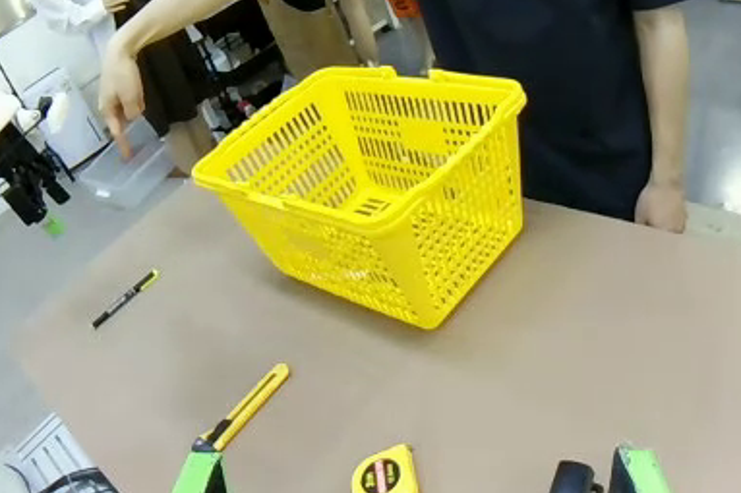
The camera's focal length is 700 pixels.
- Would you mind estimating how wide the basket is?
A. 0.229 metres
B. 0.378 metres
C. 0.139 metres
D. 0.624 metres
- B
